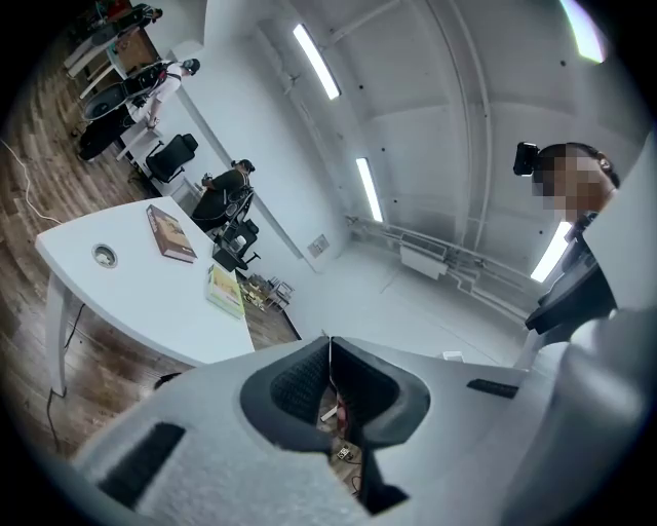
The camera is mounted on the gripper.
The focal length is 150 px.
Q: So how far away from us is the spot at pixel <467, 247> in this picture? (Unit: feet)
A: approximately 7 ft
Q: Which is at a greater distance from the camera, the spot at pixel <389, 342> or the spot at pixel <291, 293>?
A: the spot at pixel <291, 293>
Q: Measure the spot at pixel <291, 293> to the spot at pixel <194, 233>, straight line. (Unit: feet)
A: approximately 11 ft
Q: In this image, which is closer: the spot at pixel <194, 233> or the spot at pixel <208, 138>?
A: the spot at pixel <194, 233>
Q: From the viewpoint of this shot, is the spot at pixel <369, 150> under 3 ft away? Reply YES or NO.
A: NO
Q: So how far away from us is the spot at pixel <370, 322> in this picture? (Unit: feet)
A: approximately 9 ft
